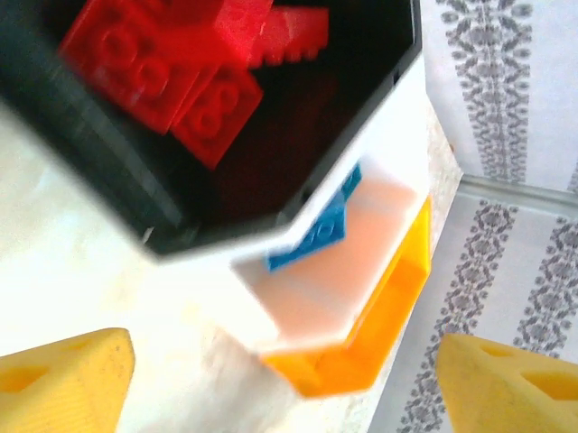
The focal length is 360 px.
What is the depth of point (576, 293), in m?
0.612
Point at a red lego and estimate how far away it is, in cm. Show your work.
Position in the image: (209, 121)
Opposite edges: (190, 149), (244, 70)
Apparent span = √((244 − 190)² + (149 − 70)²) = 96 px
True span ≈ 4.7 cm
Depth = focal length × true span / apparent span = 360 × 4.7 / 96 = 17.6 cm
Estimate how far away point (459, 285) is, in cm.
71.1
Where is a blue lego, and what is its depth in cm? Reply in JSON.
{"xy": [328, 230], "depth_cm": 25.4}
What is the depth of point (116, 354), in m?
0.084
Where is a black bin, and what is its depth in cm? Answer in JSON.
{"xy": [318, 103], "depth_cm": 18.7}
